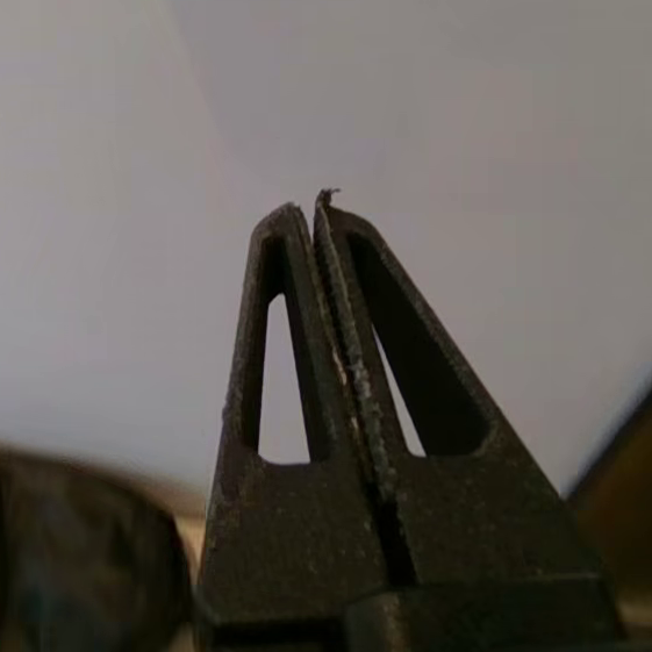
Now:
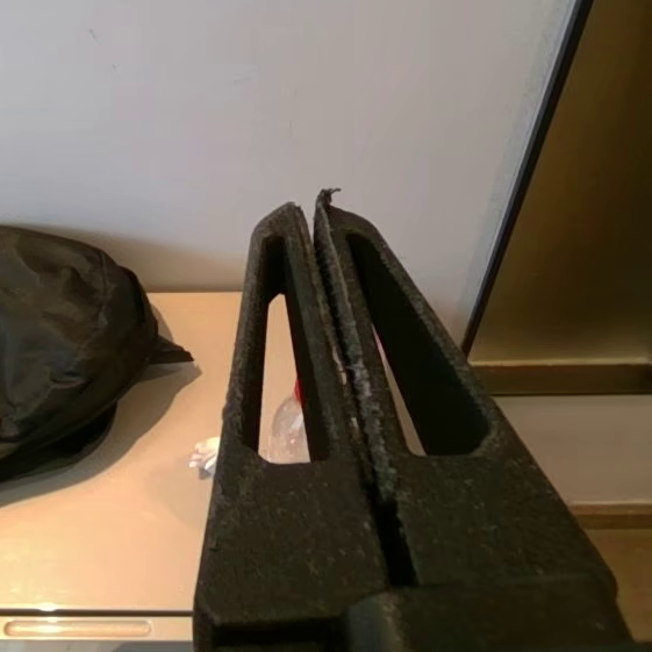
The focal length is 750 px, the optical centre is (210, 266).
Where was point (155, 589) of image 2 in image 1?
out of view
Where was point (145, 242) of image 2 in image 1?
[183, 485]
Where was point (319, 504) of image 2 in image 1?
on the gripper
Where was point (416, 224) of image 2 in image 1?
hidden
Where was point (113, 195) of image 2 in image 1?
[158, 451]
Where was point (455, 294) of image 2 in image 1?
hidden
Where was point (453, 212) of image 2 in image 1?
hidden
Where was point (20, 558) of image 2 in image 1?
out of view
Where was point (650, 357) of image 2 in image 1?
out of view
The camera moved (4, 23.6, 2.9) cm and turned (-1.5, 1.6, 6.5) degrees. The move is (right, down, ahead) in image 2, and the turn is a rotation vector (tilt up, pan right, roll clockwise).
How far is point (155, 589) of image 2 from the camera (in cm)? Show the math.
In image 1: out of view, so can't triangulate
Estimated depth ≈ 60.1 cm
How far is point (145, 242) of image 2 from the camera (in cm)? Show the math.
In image 1: (183, 485)
Lens distortion: small
Without the rotation = (183, 485) rotated by (1.5, -1.6, -6.5) degrees = (186, 467)
Parallax in y = 467 - 242 = 225 px
Pixels from centre = 467 - 266 = 201 px
Depth = (focal length * move down - pixels from centre * move ahead) / parallax = (750 * 23.6 - 201 * 2.9) / 225 = (17700 - 582.9) / 225 = 17117.1 / 225 = 76.1 cm
